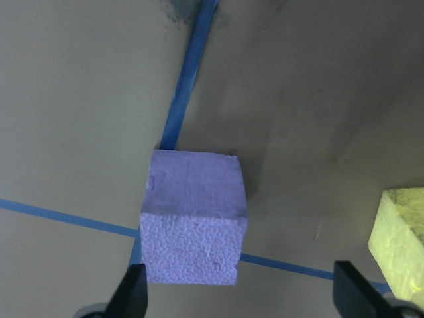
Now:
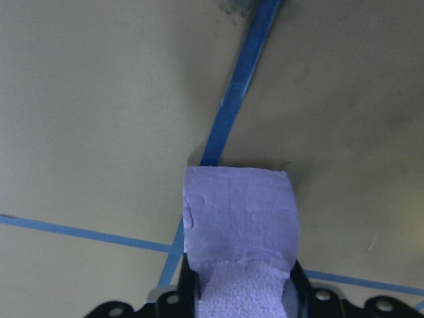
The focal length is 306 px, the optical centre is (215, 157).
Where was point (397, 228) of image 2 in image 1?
[338, 216]
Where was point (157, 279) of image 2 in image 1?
[125, 266]
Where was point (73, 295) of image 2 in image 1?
[47, 281]
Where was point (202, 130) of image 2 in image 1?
[159, 119]
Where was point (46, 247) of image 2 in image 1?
[23, 229]
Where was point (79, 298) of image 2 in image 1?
[53, 285]
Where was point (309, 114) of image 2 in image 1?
[247, 106]
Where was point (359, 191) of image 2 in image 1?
[299, 179]
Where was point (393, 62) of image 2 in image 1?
[310, 64]
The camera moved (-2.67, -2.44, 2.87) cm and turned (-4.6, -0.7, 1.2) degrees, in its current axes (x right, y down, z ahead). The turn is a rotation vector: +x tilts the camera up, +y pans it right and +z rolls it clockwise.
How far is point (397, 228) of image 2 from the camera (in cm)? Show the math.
Same point in image 1: (338, 216)
Lens distortion: small
With the camera's turn undone = (338, 216) rotated by (4.6, 0.7, -1.2) degrees = (342, 188)
Disparity in x = 342 - 397 = -55 px
Pixels from centre = 342 - 215 = 127 px
Depth = (focal length * move right - pixels from centre * move ahead) / disparity = (306 * (-2.67) - 127 * 2.87) / (-55) = (-817.02 - 364.49) / (-55) = -1181.51 / (-55) = 21.5 cm
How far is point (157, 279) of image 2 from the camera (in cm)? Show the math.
Same point in image 1: (125, 266)
Lens distortion: small
With the camera's turn undone = (125, 266) rotated by (4.6, 0.7, -1.2) degrees = (133, 240)
Disparity in y = 240 - 279 = -39 px
Pixels from centre = 240 - 157 = 83 px
Depth = (focal length * move down - pixels from centre * move ahead) / disparity = (306 * (-2.44) - 83 * 2.87) / (-39) = (-746.64 - 238.21) / (-39) = -984.85 / (-39) = 25.3 cm
